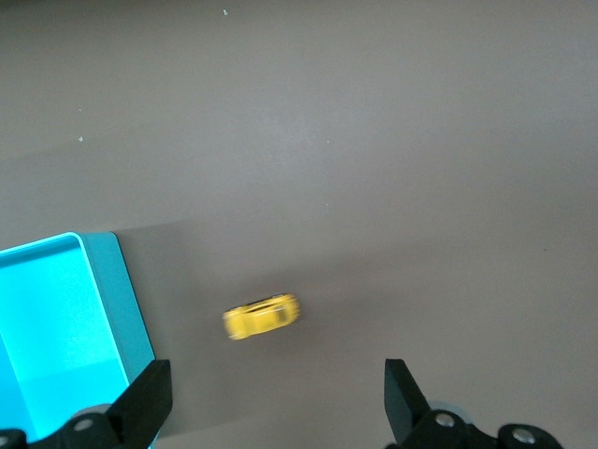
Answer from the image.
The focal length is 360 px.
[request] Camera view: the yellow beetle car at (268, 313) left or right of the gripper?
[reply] Left, I think.
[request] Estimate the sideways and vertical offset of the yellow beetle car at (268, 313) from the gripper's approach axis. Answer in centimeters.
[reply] You'd move 4 cm left and 9 cm down.
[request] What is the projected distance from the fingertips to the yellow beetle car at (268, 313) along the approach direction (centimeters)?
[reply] Roughly 34 cm.
